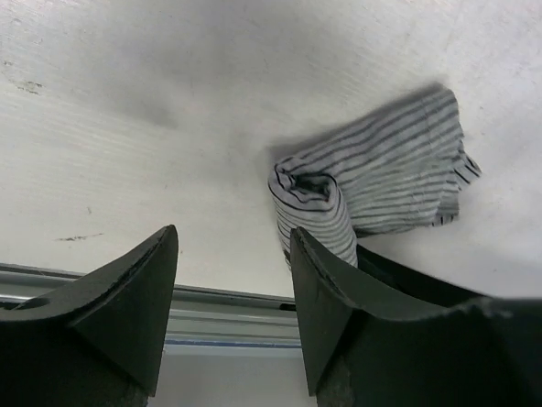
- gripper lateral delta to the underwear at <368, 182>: Right 7.9 centimetres.
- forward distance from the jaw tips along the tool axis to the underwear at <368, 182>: 6.4 centimetres.
